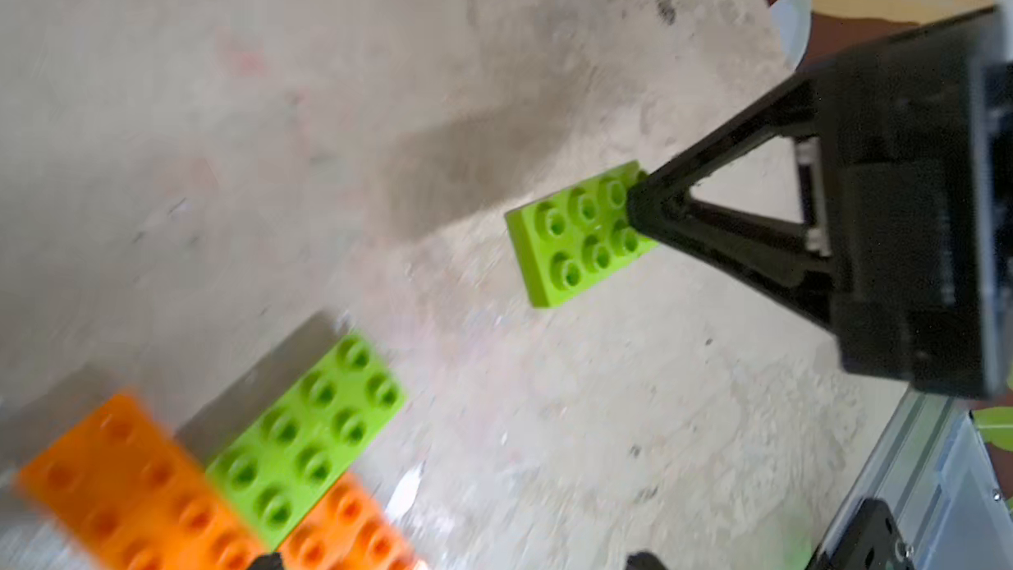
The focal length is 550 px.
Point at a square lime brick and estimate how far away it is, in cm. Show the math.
Pixel: (575, 236)
Opposite edges: (567, 188), (604, 277)
Size in pixels = √((604 − 567)² + (277 − 188)²) = 96 px
Actual size ≈ 3.1 cm
Depth = focal length × actual size ÷ size in pixels = 550 × 3.1 ÷ 96 = 17.8 cm
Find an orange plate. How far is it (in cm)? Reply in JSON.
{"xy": [115, 479], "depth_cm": 15.2}
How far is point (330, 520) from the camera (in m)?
0.181
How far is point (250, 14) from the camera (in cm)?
21.7
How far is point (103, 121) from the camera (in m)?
0.184
